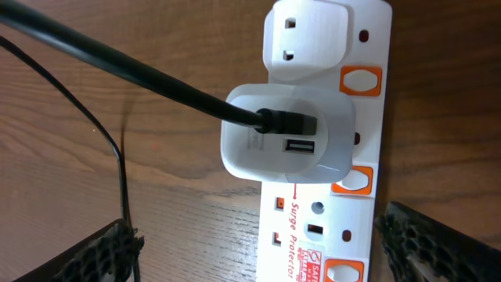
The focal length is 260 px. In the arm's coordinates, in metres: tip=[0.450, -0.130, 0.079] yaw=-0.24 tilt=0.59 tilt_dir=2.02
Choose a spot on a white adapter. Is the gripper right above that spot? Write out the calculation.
White adapter: pixel (277, 157)
Where the gripper would land: (289, 199)
Error right in the image: about 0.003 m
Error up in the image: about 0.026 m
Image right, in the arm's axes = (cos(yaw), sin(yaw)) = (cos(-0.24), sin(-0.24)) = (0.971, -0.238)
Image up, in the arm's axes = (-sin(yaw), cos(yaw)) = (0.238, 0.971)
Move = error right * image right + error up * image up = 0.003 * (0.971, -0.238) + 0.026 * (0.238, 0.971) = (0.009, 0.025) m
Goal = tip + move = (0.450, -0.130) + (0.009, 0.025) = (0.459, -0.105) m
Distance to move = sqrt(0.009^2 + 0.025^2) = 0.027 m
Lined up (within 0.02 m)? 0.027 >= 0.02, so no
